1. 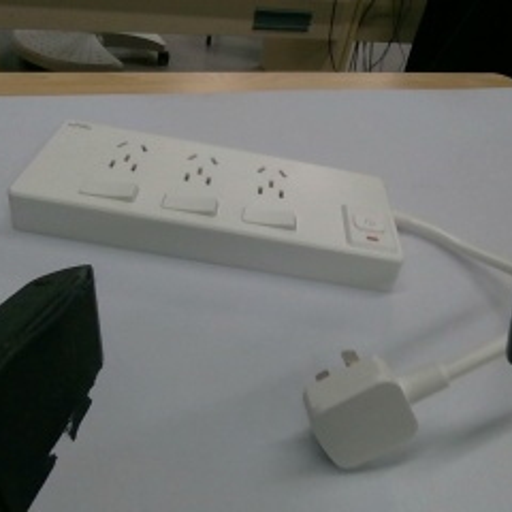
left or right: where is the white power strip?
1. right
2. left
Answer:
2
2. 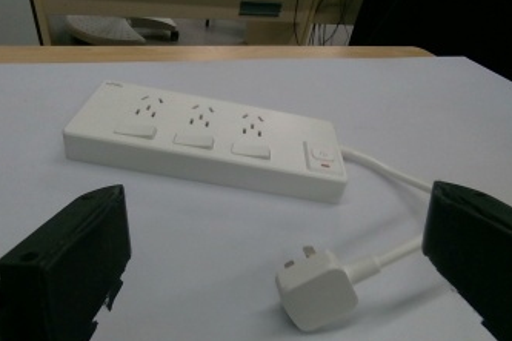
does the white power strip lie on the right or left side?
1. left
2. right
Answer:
1
